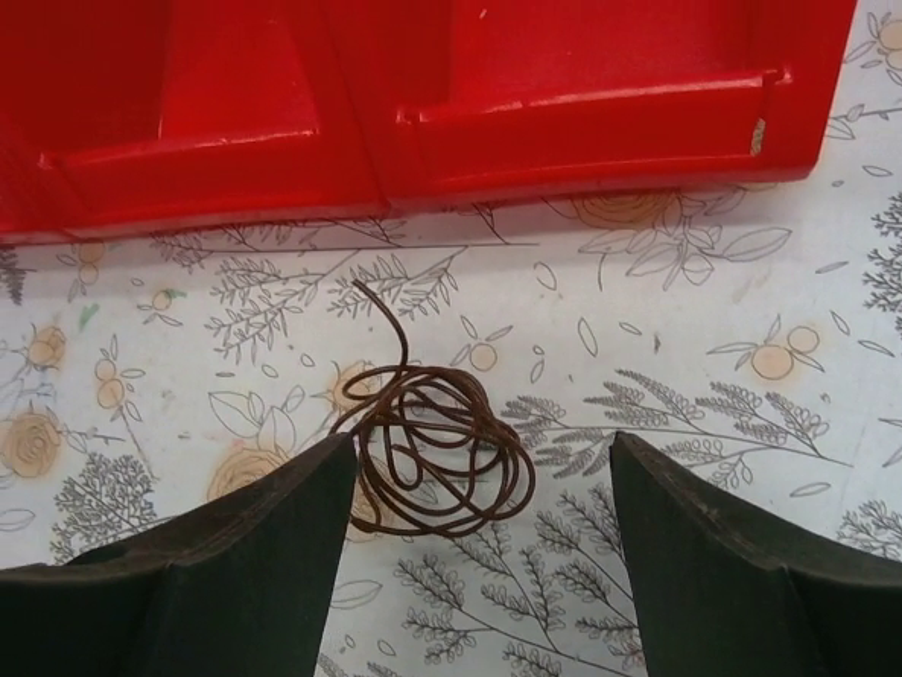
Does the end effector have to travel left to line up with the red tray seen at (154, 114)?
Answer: Yes
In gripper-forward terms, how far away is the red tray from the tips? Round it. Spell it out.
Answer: Six inches
